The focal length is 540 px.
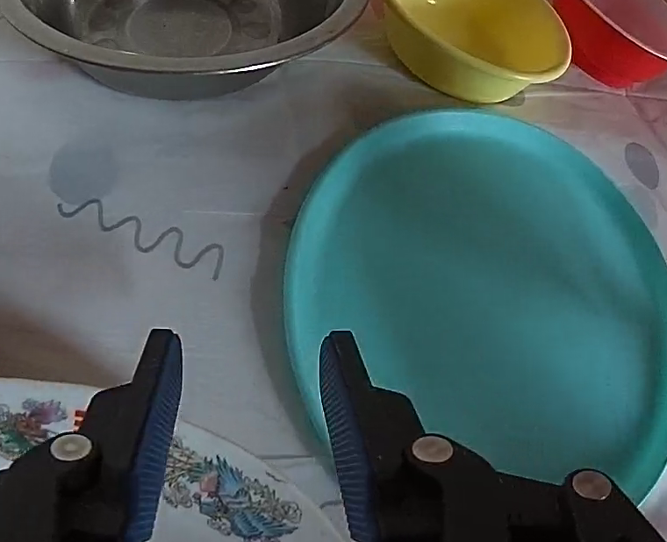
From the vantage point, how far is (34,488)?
6.6 cm

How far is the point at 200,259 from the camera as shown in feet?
0.65

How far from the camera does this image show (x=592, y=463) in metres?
0.20

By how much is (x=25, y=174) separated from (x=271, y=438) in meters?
0.14

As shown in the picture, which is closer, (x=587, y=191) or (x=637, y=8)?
(x=587, y=191)

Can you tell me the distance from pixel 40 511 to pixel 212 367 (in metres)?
0.12

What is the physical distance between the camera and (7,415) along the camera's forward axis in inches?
5.07

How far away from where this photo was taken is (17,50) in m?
0.22

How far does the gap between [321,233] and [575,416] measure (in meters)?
0.14

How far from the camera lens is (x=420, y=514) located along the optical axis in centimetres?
7.3

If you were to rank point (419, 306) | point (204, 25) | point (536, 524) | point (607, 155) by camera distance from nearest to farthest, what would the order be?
point (536, 524), point (419, 306), point (204, 25), point (607, 155)

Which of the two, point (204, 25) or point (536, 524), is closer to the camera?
point (536, 524)

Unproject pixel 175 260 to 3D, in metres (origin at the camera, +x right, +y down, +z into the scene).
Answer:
(-0.059, -0.003, 0.196)

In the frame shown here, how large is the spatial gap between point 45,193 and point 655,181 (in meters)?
0.33

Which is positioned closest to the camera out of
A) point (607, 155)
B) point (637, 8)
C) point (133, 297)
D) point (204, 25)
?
point (133, 297)

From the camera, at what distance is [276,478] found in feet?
0.46

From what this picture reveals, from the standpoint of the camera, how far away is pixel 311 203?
0.21 m

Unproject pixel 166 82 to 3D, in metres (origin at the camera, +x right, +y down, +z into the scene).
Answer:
(-0.067, -0.076, 0.202)

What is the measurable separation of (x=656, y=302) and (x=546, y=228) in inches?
2.98

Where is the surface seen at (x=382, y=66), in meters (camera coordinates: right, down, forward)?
(0.028, -0.107, 0.271)

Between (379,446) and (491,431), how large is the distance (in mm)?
131

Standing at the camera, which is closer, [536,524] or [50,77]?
[536,524]

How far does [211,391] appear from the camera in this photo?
0.589ft
